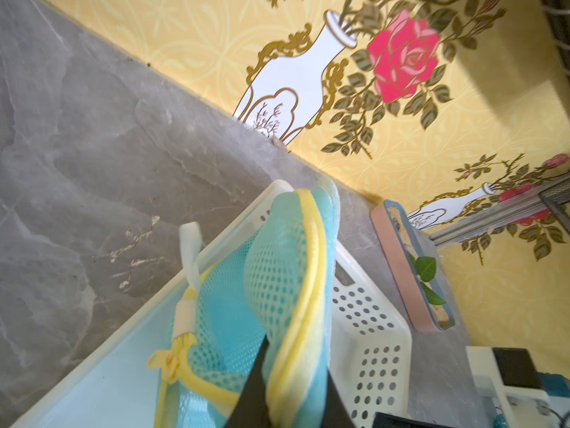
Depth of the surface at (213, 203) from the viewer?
317mm.

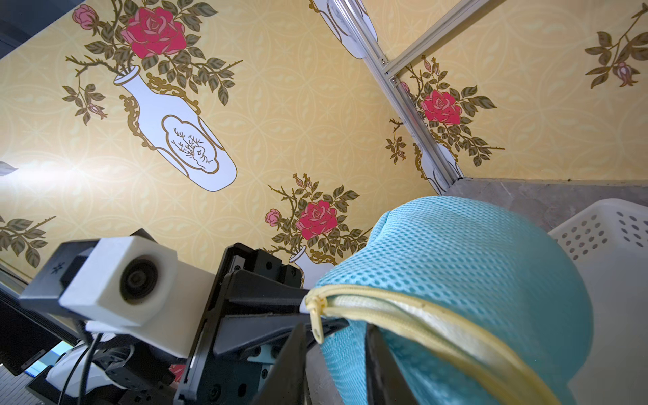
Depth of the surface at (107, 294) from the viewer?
97mm.

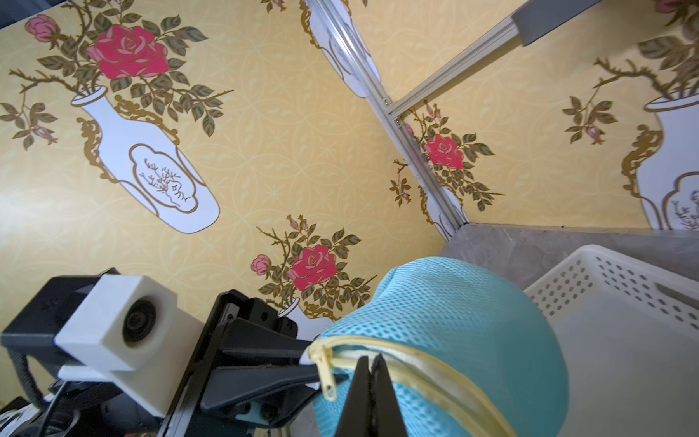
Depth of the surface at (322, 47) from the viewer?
716mm.

